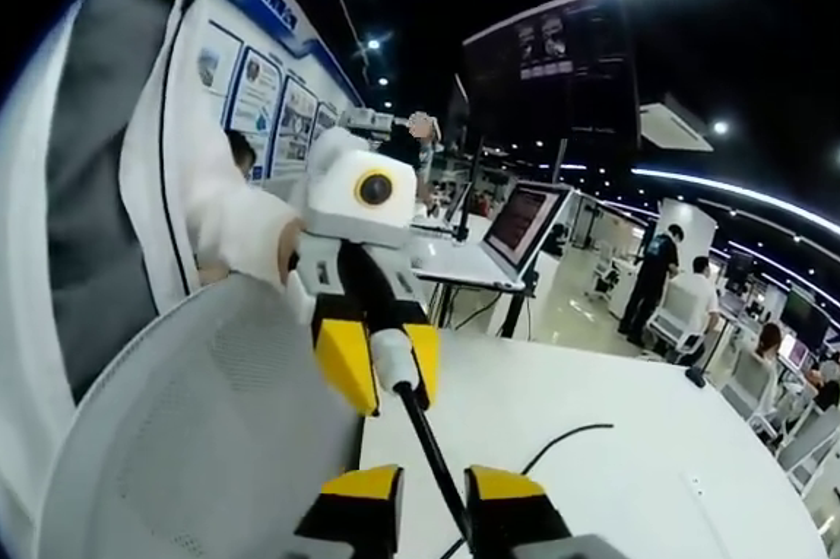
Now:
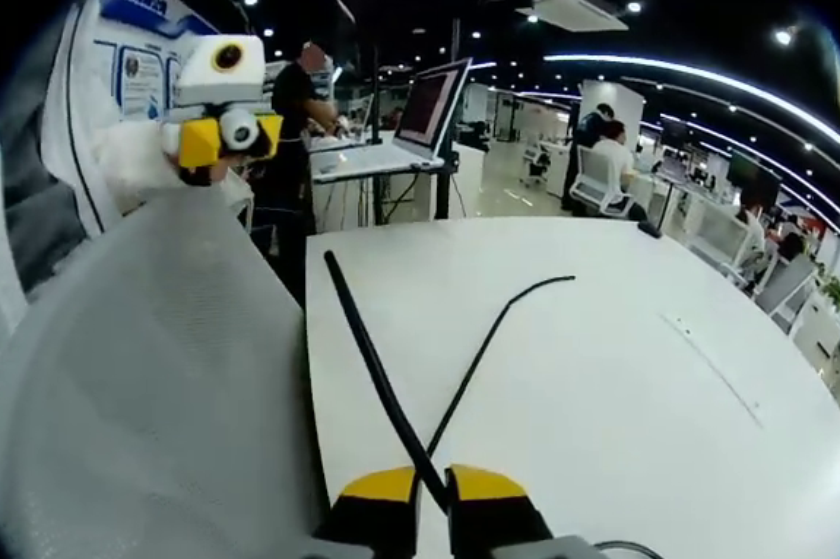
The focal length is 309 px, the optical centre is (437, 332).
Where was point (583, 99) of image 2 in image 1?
[660, 218]
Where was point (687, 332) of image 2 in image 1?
[699, 493]
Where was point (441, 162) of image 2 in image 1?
[522, 286]
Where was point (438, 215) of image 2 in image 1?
[505, 331]
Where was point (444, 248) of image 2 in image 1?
[506, 370]
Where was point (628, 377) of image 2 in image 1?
[633, 531]
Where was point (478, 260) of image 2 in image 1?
[532, 391]
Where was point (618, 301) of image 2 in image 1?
[647, 455]
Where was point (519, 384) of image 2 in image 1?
hidden
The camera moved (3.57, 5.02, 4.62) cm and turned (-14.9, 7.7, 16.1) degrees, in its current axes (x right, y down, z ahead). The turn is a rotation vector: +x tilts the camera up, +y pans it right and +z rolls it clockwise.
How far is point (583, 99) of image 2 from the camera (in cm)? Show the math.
Match in image 1: (660, 218)
Lens distortion: too large to triangulate
Estimated depth ≈ 418.1 cm
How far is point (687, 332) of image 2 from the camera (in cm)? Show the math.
Match in image 1: (699, 493)
Lens distortion: too large to triangulate
Estimated depth ≈ 43.2 cm
